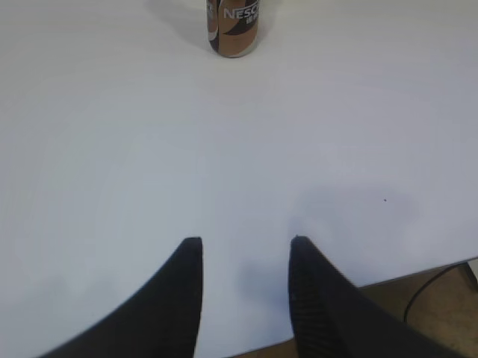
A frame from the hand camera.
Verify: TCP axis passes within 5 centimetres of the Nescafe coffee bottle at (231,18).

Nope.

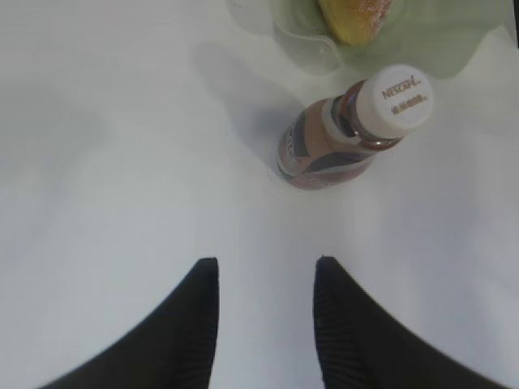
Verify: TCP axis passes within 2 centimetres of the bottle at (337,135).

Nope.

